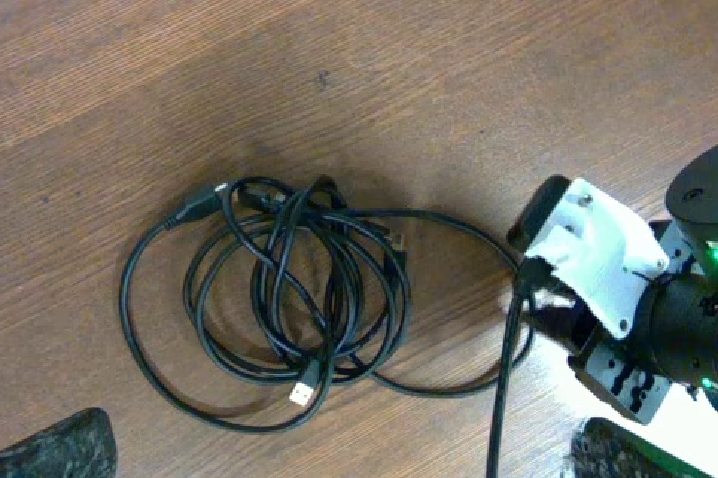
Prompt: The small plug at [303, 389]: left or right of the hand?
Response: Left

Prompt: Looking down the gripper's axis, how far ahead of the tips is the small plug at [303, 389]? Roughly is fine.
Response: About 8 in

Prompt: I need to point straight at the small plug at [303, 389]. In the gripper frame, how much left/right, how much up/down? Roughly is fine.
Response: 1 in to the left; 6 in down

